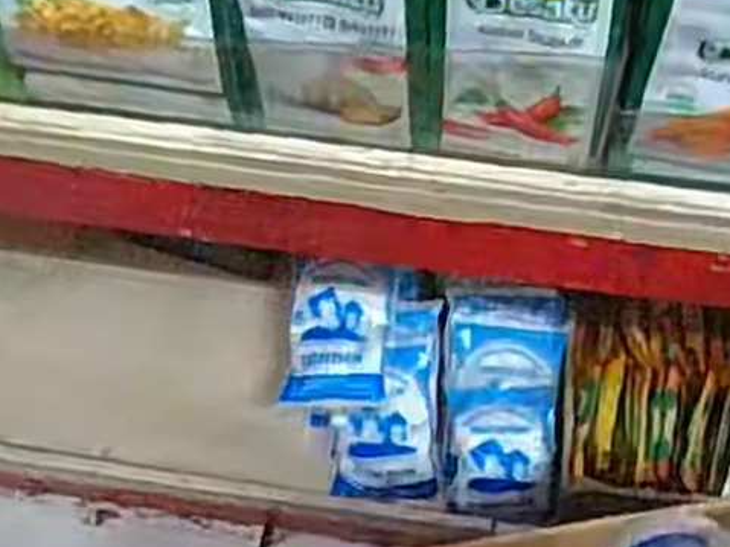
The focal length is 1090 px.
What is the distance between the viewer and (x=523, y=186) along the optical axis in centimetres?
41.2

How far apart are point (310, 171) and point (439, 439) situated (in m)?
0.38

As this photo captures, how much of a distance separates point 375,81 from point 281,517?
51.1 centimetres

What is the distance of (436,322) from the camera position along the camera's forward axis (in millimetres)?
761

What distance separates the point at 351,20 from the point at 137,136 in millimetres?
109

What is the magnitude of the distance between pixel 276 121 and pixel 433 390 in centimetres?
38.5

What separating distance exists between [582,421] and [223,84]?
1.309ft

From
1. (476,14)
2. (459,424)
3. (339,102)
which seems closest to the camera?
(476,14)

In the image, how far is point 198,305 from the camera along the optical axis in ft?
2.85

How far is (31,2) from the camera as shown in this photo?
0.38 metres

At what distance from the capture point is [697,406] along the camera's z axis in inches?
27.84

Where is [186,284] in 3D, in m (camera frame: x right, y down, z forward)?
(-0.138, 0.008, 0.884)

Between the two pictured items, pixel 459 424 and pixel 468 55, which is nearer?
pixel 468 55

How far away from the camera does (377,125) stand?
39.8 cm

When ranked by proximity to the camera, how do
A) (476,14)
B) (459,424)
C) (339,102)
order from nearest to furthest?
(476,14)
(339,102)
(459,424)

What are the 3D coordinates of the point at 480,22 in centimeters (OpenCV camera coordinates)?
(3.8, -8.2, 35.3)

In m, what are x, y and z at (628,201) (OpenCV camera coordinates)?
(0.099, -0.027, 0.404)

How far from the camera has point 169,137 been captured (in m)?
0.42

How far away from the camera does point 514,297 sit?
0.76 meters

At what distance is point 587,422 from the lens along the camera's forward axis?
0.70 meters

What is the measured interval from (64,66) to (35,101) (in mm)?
30
